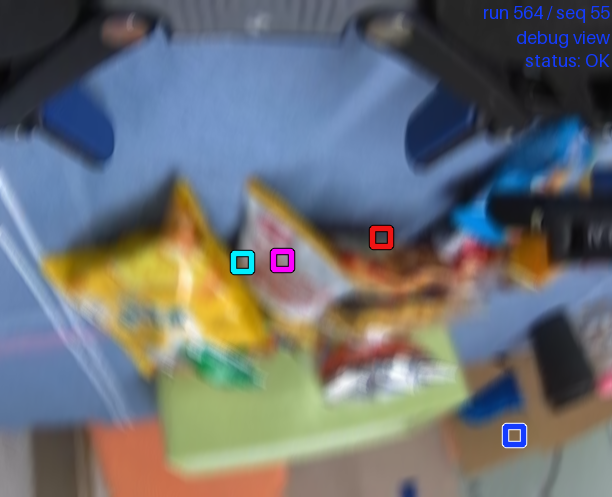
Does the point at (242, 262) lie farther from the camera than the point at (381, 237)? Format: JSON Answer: {"estimate": false}
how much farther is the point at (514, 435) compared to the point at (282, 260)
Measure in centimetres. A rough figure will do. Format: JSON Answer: {"estimate_cm": 72}
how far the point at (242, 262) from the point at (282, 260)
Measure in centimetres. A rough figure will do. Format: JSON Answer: {"estimate_cm": 3}
